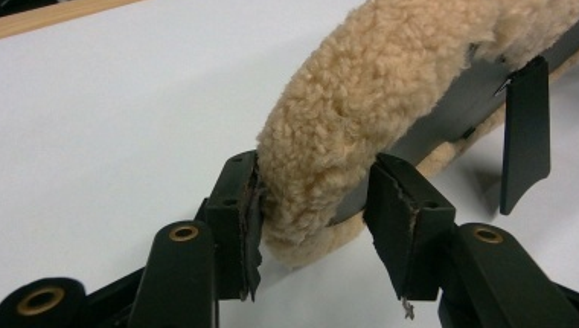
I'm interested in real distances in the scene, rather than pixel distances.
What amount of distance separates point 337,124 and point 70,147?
0.633ft

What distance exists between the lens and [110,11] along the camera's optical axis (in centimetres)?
31.8

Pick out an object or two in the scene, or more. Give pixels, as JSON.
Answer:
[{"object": "dark strap", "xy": [450, 109]}]

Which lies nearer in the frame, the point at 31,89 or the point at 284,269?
the point at 284,269

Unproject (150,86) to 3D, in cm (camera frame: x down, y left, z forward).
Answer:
(-5.8, 10.5, 24.7)

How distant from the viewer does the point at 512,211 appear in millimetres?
189

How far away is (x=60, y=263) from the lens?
0.16m

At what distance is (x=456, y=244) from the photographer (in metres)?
0.07

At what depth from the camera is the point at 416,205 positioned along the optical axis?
2.97 inches

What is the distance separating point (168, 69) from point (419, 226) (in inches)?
9.52

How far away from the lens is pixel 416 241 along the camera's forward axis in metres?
0.07

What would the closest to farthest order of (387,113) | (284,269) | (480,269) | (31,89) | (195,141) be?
(480,269) → (387,113) → (284,269) → (195,141) → (31,89)

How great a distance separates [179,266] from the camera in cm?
6.1

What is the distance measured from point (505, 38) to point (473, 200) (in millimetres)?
122

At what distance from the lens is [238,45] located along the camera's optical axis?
0.942 ft

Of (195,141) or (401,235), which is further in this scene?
(195,141)

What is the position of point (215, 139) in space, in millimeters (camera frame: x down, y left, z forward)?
(-16, 48, 215)
